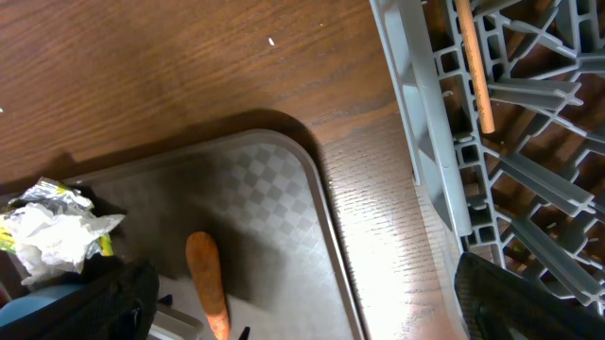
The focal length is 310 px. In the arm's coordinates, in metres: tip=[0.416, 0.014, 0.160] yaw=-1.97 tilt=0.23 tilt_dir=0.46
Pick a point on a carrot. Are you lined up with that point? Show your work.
Carrot: at (200, 249)
Where the gripper would land: (337, 155)
Gap right in the image ~ -0.120 m
Gap up in the image ~ -0.091 m
Image right, in the arm's axes = (cos(yaw), sin(yaw)) = (cos(-1.97), sin(-1.97)) = (-0.389, -0.921)
Image up, in the arm's axes = (-sin(yaw), cos(yaw)) = (0.921, -0.389)
Move = gap right * image right + gap up * image up = -0.120 * (-0.389, -0.921) + (-0.091) * (0.921, -0.389) = (-0.037, 0.146) m
Goal = tip + move = (0.416, 0.014) + (-0.037, 0.146) = (0.379, 0.160) m
Distance to move = sqrt((-0.037)**2 + 0.146**2) = 0.151 m
Lined up (within 0.02 m)? 0.151 >= 0.02, so no
